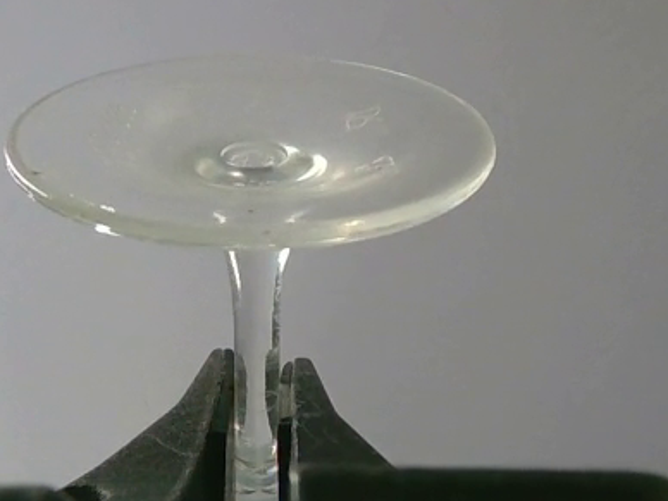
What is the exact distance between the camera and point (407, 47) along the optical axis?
0.517 meters

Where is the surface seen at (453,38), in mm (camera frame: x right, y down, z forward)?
(87, -155, 513)

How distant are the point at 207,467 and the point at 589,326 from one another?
1.635ft

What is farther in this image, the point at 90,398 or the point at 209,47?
the point at 90,398

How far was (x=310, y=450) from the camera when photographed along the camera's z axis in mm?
94

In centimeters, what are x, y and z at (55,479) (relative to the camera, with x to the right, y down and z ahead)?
(-26.5, 21.8, 61.9)

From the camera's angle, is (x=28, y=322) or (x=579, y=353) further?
(x=28, y=322)

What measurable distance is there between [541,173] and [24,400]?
1.616ft

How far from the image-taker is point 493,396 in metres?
0.555

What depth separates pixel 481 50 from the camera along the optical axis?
0.512 metres

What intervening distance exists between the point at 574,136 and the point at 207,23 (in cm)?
29.1

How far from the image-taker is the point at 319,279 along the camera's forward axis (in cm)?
55.5

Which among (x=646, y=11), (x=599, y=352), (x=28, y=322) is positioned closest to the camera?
(x=646, y=11)

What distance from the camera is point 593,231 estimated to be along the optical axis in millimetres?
525

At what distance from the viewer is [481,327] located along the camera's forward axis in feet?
1.792

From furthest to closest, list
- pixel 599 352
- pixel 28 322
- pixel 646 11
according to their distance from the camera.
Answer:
pixel 28 322 > pixel 599 352 > pixel 646 11

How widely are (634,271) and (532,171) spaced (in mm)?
109

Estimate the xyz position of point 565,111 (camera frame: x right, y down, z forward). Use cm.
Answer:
(16.9, -10.2, 51.3)

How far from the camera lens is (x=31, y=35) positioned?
54.7 centimetres

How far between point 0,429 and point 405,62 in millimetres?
492

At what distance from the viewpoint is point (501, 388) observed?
1.814ft

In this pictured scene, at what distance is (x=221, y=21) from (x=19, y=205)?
0.771 feet
